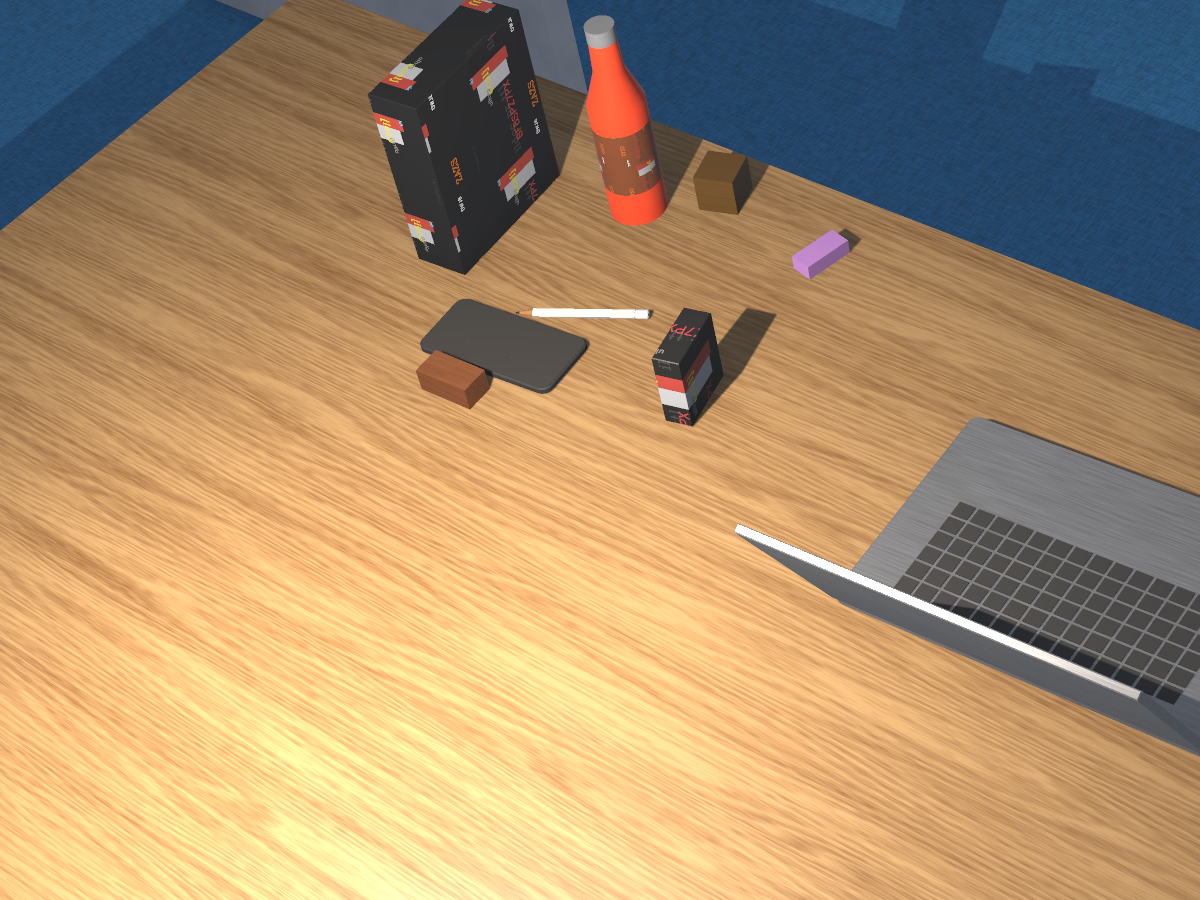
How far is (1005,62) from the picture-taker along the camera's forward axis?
3.58m

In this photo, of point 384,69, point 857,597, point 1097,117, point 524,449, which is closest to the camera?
point 857,597

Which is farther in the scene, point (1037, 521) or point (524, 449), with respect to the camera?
point (524, 449)

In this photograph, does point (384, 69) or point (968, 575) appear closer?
point (968, 575)

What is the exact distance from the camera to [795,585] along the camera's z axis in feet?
7.12

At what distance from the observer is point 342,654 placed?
221.0 cm

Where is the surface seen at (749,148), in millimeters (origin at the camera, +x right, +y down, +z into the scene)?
(213, -429, 3552)

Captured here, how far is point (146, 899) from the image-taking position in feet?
6.77

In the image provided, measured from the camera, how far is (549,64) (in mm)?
3531

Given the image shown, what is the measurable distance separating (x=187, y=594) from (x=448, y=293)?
1.415ft

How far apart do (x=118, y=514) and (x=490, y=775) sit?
51.8cm

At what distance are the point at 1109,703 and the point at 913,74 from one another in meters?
1.85

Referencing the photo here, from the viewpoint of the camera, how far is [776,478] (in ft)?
7.42

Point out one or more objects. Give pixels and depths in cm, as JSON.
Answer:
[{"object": "phone", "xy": [505, 345], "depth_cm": 243.8}, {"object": "block", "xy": [722, 182], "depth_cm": 249.6}]

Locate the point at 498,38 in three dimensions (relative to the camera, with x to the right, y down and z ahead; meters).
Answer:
(-0.100, -0.404, 2.451)

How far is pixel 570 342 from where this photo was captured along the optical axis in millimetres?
2424

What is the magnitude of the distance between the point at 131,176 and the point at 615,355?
0.66 metres

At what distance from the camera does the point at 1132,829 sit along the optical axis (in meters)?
1.94
